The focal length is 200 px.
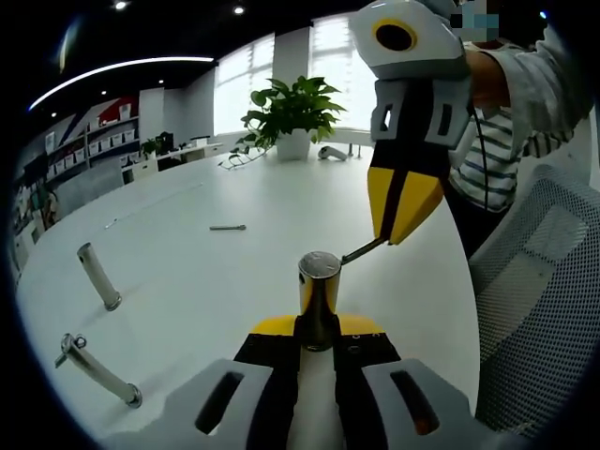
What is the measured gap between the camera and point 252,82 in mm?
2626

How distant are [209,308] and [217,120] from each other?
4.447 meters

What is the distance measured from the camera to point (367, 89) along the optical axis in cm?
187.9

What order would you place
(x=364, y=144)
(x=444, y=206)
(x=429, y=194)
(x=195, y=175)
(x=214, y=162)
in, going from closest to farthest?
1. (x=429, y=194)
2. (x=444, y=206)
3. (x=195, y=175)
4. (x=214, y=162)
5. (x=364, y=144)

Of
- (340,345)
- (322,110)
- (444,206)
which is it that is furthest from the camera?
(322,110)

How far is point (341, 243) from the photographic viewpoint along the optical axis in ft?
0.740

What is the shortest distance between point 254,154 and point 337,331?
97.2 centimetres

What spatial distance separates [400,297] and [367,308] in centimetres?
3.3

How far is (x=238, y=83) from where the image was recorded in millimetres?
2772

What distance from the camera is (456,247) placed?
0.217 metres

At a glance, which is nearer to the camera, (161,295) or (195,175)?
(161,295)

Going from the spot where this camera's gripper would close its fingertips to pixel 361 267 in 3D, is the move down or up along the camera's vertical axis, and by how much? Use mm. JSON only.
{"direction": "up", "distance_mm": 20}

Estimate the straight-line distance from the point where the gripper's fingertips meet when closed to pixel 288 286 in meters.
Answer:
0.054

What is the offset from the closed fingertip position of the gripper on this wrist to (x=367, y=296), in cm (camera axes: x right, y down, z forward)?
(4.1, -0.2, 3.7)

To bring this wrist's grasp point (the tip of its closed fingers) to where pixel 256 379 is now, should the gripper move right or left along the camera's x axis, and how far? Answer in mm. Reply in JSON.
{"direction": "left", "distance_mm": 23}

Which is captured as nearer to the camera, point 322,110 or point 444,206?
point 444,206

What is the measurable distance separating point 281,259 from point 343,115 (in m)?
2.475

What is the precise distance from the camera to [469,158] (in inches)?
15.69

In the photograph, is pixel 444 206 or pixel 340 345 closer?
pixel 340 345

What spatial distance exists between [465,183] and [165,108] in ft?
19.384

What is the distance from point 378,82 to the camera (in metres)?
0.126

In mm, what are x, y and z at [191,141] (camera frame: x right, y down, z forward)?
(-2381, -1693, 3036)

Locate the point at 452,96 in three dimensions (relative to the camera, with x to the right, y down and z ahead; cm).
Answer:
(9.0, -8.6, 8.4)

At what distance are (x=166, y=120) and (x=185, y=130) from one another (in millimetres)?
659

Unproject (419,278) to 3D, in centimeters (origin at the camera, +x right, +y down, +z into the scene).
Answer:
(10.2, 4.9, 16.8)

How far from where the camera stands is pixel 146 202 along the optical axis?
35.6cm

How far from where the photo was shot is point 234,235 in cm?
23.3
